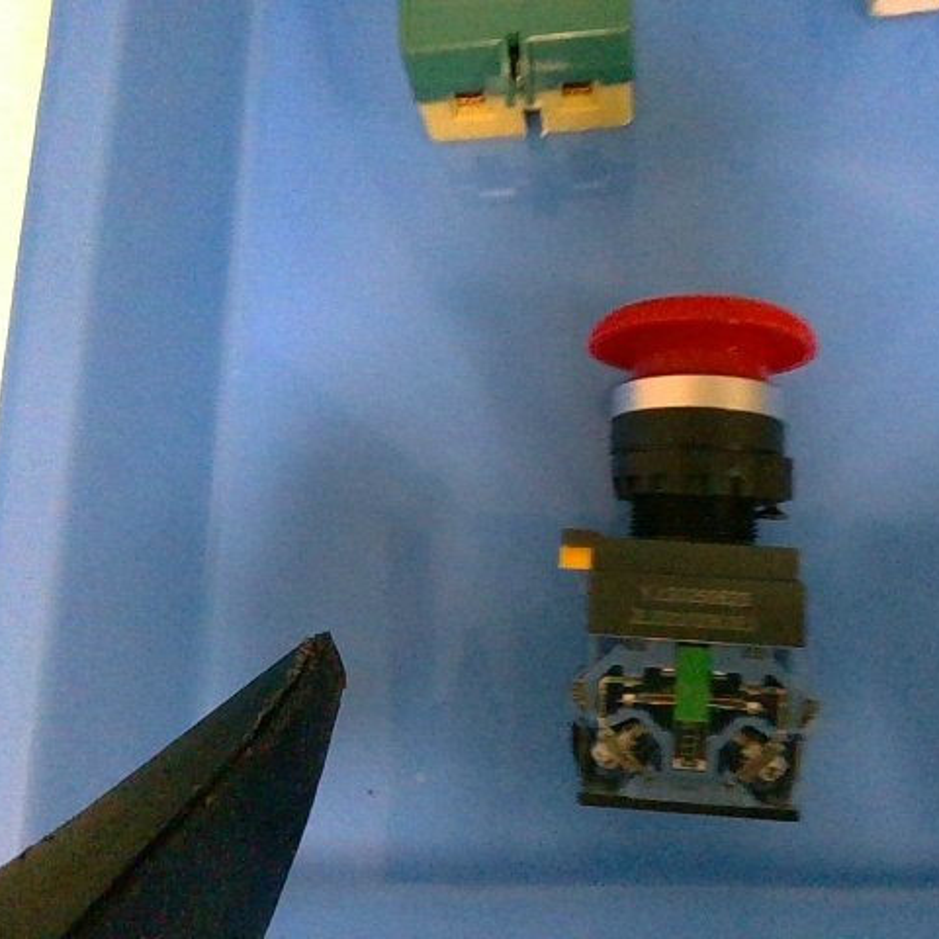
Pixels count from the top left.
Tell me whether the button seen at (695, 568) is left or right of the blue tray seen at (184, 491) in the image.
Right.
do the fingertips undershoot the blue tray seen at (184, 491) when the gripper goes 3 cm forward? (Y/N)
Y.
